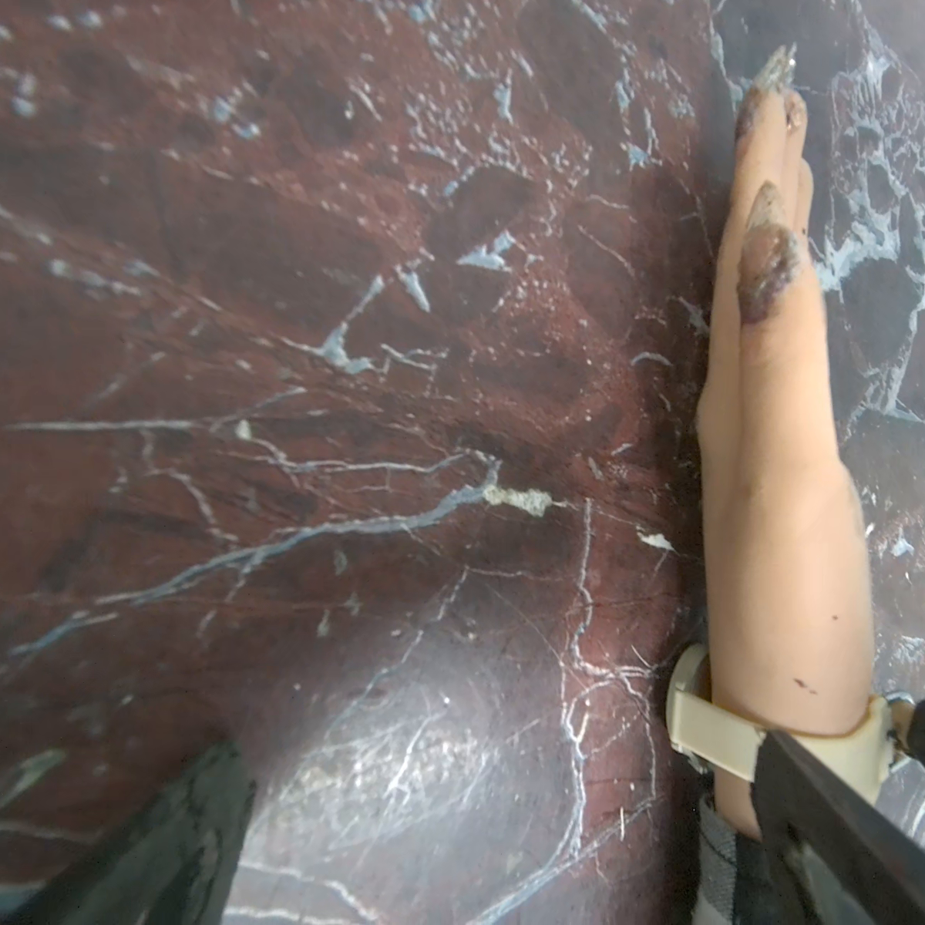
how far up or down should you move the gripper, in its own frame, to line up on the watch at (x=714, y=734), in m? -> Go 0.039 m down.
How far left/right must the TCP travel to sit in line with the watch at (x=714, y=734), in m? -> I'd say 0.060 m right.
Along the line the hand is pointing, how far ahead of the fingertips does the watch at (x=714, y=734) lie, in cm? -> About 3.3 cm, forward only.
